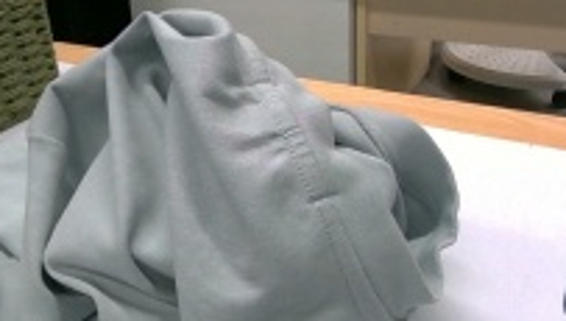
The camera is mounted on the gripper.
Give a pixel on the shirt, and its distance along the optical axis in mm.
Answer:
(213, 210), 192 mm
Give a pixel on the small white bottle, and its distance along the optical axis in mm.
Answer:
I'd need a view that shows the small white bottle, and this one doesn't.
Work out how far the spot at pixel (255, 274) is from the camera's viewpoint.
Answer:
Looks like 188 mm.
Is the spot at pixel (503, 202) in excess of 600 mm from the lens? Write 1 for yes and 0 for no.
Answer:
0
